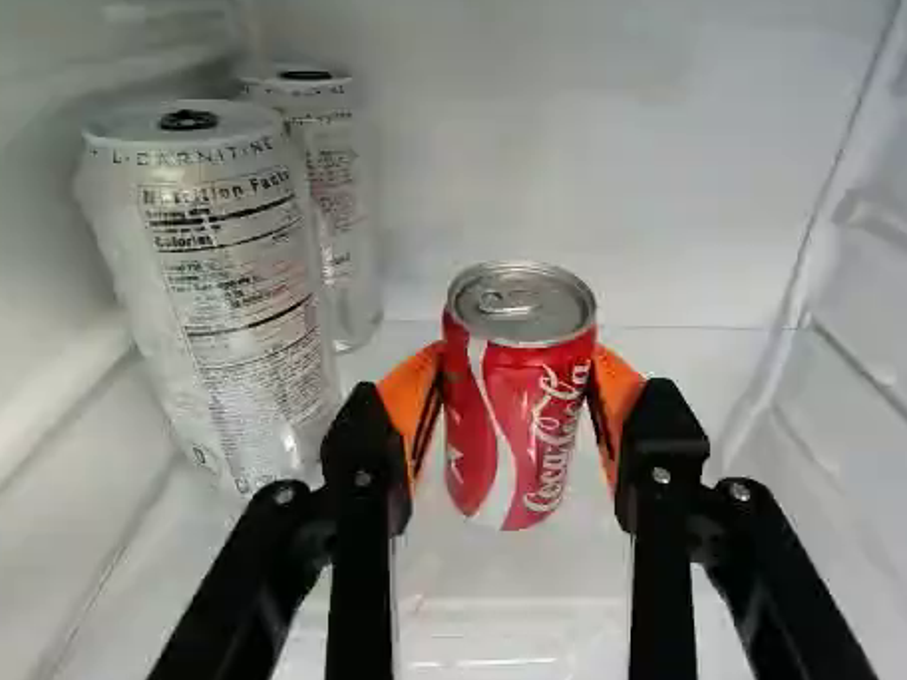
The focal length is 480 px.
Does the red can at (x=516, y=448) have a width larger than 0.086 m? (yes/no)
No
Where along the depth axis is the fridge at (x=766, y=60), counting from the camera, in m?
0.285 m
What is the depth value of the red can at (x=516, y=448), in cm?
17.7 cm
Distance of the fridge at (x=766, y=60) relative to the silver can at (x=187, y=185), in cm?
30.7 cm
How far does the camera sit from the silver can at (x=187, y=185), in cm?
13.5 cm
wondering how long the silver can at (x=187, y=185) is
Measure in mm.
153 mm
